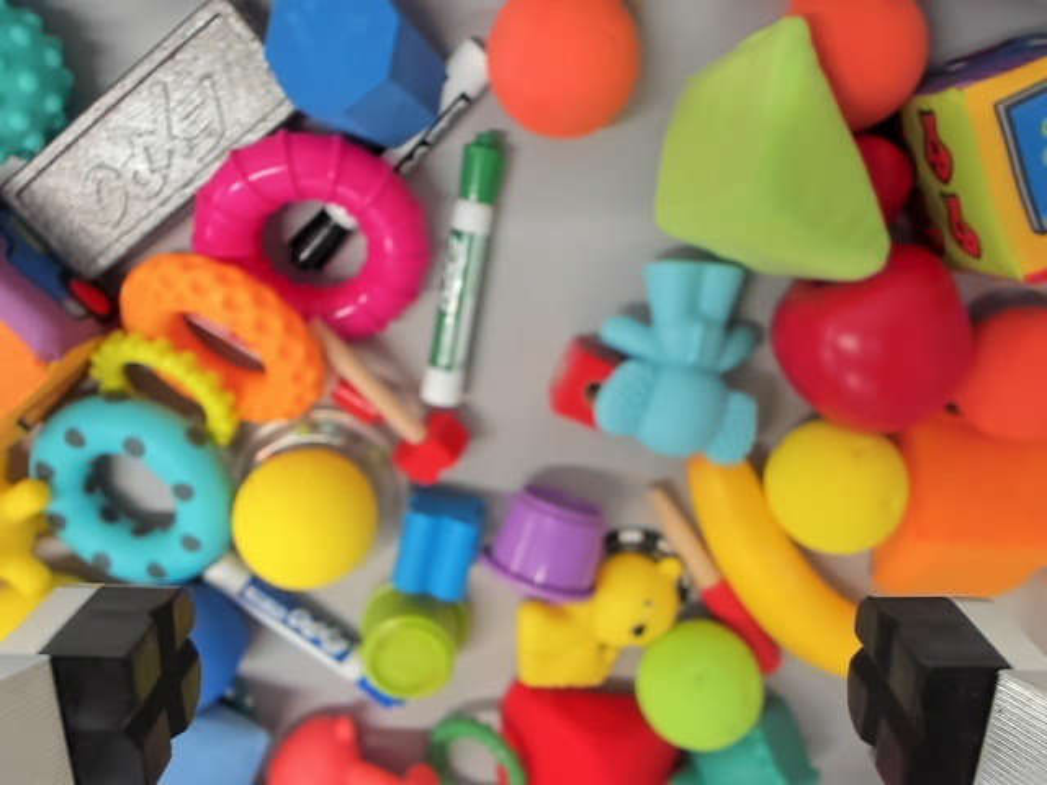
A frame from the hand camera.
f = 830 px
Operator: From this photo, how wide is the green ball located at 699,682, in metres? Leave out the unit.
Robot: 0.060
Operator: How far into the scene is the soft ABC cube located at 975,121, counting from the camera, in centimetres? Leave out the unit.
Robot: 30.9
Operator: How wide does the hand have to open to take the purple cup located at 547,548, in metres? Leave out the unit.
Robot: 0.047
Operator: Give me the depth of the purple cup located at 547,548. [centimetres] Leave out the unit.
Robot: 37.9
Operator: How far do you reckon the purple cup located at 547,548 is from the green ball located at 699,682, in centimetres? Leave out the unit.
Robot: 9.8
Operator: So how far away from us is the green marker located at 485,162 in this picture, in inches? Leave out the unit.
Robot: 13.9
